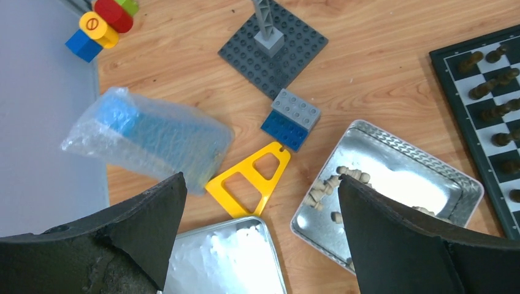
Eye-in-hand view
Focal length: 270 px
is the board at (490, 155) more right than the gripper fingers
Yes or no?
Yes.
closer to the fingers: the metal tin at (412, 177) or the dark pawn at (493, 56)
It's the metal tin that's closer.
Work out how far the board at (490, 155) is from the camera's viewpoint. [cm]
Around 33.3 cm.
